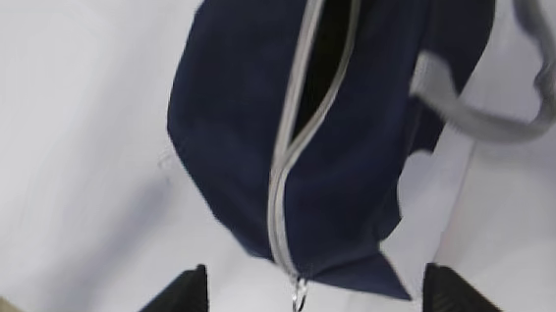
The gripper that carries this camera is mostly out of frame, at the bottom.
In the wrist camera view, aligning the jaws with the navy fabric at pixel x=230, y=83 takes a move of 35 mm left and 29 mm up.
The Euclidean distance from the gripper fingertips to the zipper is 117 mm.
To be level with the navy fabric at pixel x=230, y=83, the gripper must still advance 129 mm.
